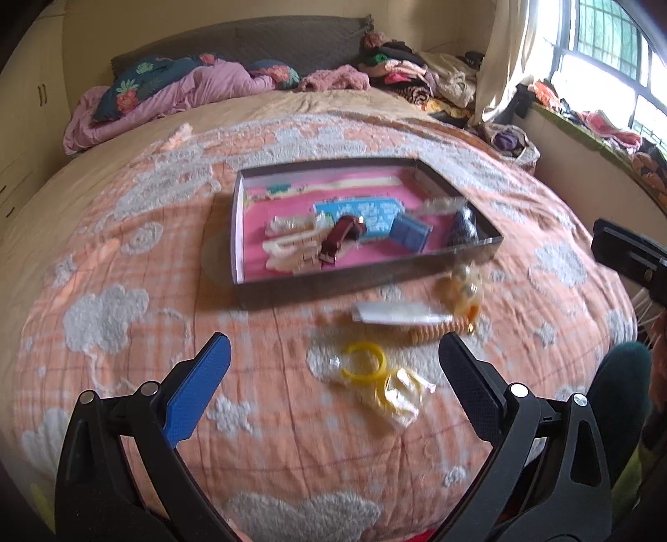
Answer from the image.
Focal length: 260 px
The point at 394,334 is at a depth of 21.9 centimetres.
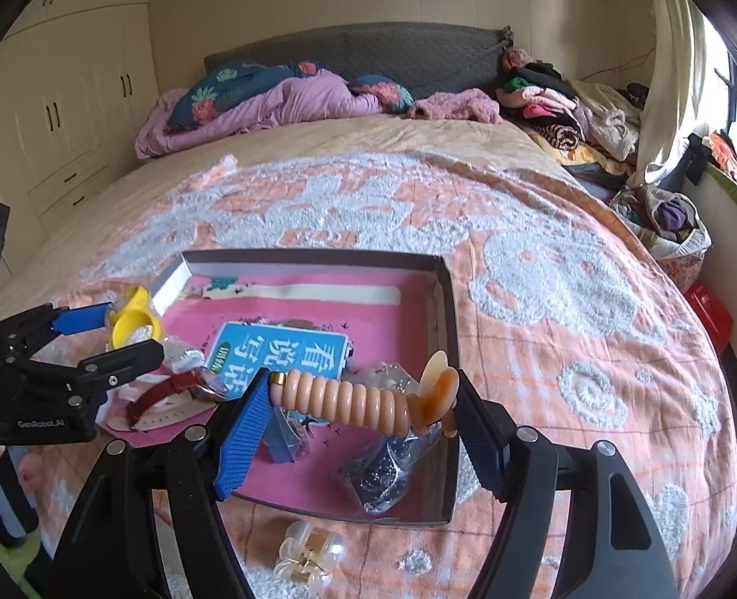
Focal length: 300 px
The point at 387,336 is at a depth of 25.0 centimetres.
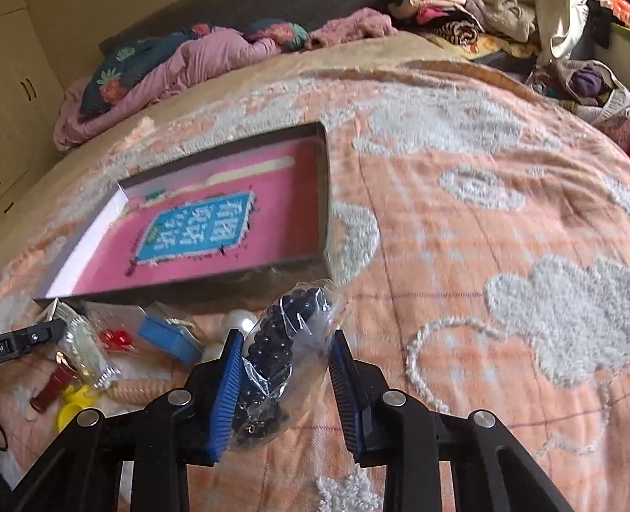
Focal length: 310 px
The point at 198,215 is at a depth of 29.9 centimetres.
